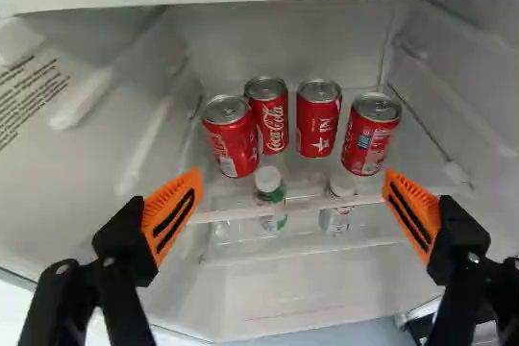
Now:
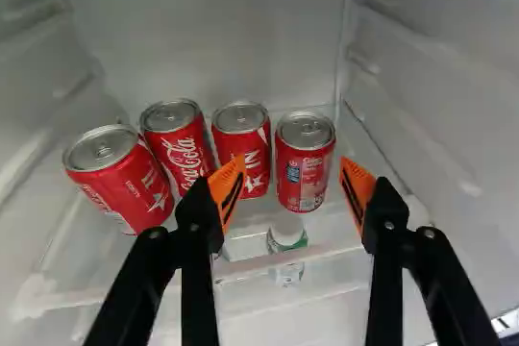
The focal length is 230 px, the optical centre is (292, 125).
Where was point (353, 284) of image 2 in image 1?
[393, 238]
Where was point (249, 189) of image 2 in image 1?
[319, 149]
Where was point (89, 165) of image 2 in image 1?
[219, 120]
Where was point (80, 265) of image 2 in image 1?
hidden
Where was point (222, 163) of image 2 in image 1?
[300, 128]
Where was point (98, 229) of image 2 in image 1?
hidden
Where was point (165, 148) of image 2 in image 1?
[263, 113]
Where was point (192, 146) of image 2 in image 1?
[281, 113]
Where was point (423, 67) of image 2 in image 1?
[472, 53]
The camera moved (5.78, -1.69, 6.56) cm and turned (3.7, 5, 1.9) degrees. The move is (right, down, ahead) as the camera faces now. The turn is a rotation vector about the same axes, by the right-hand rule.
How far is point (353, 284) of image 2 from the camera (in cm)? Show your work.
Match in image 1: (393, 238)
Lens distortion: small
Without the rotation = (393, 238) rotated by (-3.7, -5, -1.9) degrees = (377, 250)
Disparity in y = 250 - 284 = -34 px
Pixels from centre = 250 - 125 = 125 px
Depth = (focal length * move down - pixels from centre * move ahead) / disparity = (230 * (-1.69) - 125 * 6.56) / (-34) = (-388.7 - 820) / (-34) = -1208.7 / (-34) = 35.6 cm
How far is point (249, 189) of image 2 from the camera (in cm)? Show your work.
Match in image 1: (319, 149)
Lens distortion: small
Without the rotation = (319, 149) rotated by (-3.7, -5, -1.9) degrees = (300, 163)
Disparity in x = 300 - 249 = 51 px
Pixels from centre = 300 - 292 = 8 px
Depth = (focal length * move right - pixels from centre * move ahead) / disparity = (230 * 5.78 - 8 * 6.56) / 51 = (1329.4 - 52.48) / 51 = 1276.92 / 51 = 25.0 cm
